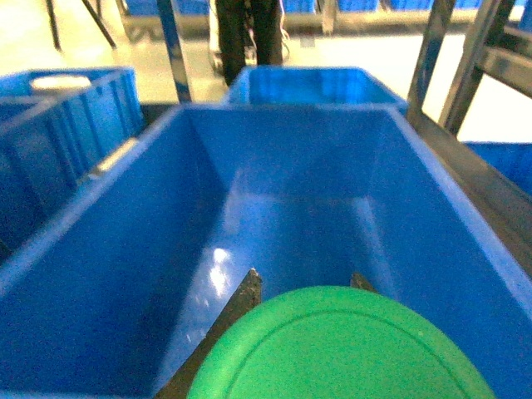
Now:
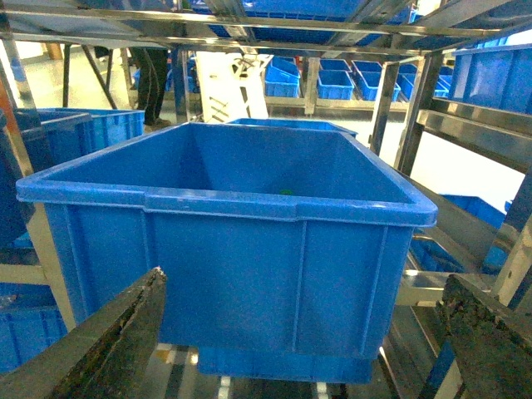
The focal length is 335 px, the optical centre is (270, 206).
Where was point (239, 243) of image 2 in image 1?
out of view
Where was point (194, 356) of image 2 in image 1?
hidden
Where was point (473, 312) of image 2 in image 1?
on the gripper
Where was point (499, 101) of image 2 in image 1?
out of view
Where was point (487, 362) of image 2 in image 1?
on the gripper
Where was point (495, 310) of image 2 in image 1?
on the gripper
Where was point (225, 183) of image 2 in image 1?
[239, 178]
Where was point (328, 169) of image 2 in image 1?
[369, 157]
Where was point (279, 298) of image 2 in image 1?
out of view
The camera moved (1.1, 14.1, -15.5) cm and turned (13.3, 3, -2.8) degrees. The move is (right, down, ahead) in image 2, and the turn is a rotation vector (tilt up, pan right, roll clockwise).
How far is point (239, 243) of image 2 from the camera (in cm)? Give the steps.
Match in image 1: out of view, so can't triangulate
Estimated depth: about 28.7 cm
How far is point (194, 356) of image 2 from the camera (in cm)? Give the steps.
Match in image 1: hidden, so can't triangulate
Estimated depth: about 110.9 cm
